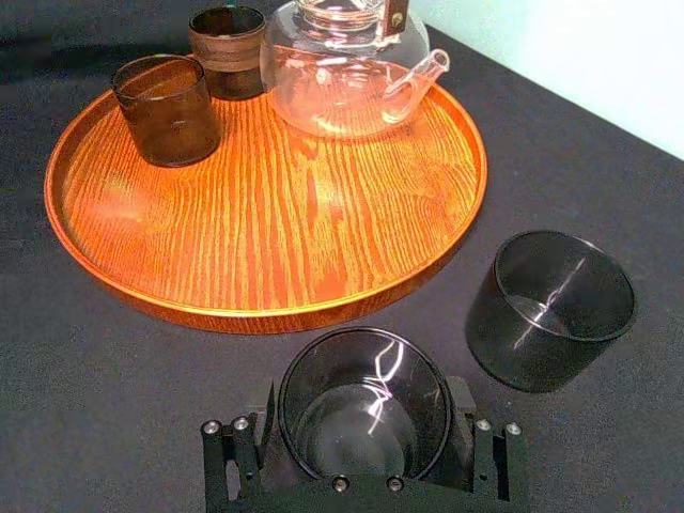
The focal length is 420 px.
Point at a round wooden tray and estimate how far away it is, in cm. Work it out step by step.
Position in the image: (268, 224)
Opposite edges: (48, 214), (480, 207)
Size in pixels = √((480 - 48)² + (214 - 207)²) = 432 px
True size ≈ 28.4 cm
Distance from the camera = focal length · true size / size in pixels = 420 · 28.4 / 432 = 27.6 cm
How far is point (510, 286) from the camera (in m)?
0.251
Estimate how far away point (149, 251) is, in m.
0.272
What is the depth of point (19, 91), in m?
0.402
